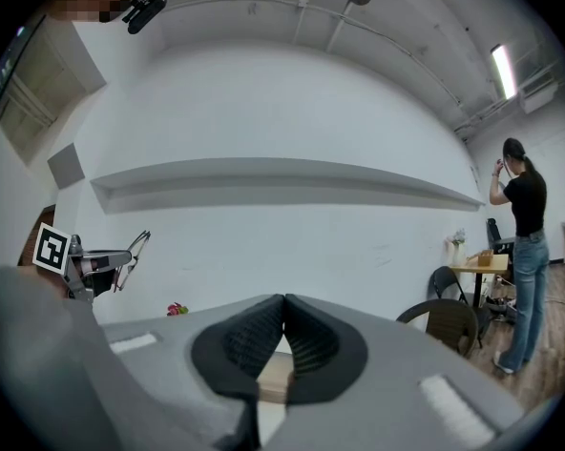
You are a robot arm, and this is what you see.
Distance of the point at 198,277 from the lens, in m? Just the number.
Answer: 0.589
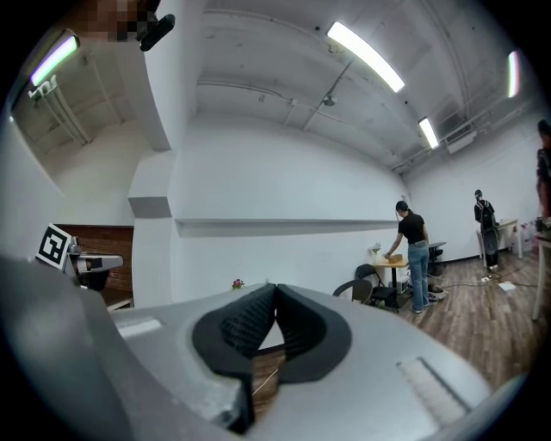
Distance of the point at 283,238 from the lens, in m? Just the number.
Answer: 1.501
